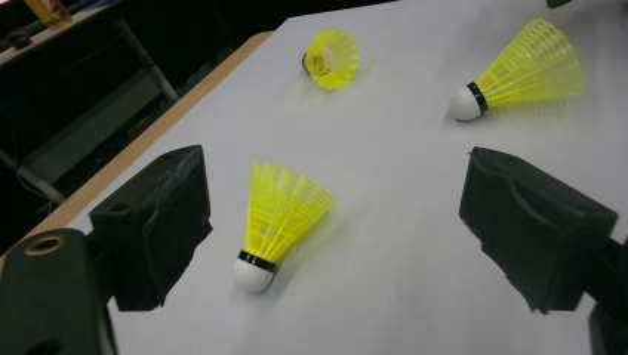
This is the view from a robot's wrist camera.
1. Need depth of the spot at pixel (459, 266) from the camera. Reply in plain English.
Roughly 18.8 centimetres.
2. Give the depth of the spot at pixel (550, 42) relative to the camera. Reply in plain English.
Approximately 23.4 centimetres.
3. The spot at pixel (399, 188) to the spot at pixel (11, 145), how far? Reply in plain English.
My estimate is 168.4 centimetres.
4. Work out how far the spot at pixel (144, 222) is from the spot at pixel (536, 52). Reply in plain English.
The distance is about 28.5 centimetres.
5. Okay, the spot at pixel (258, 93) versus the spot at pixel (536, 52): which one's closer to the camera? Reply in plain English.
The closer one is the spot at pixel (536, 52).
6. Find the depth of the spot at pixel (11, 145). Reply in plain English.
About 130.3 centimetres from the camera.
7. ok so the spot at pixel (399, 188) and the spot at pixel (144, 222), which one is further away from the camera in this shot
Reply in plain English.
The spot at pixel (399, 188).
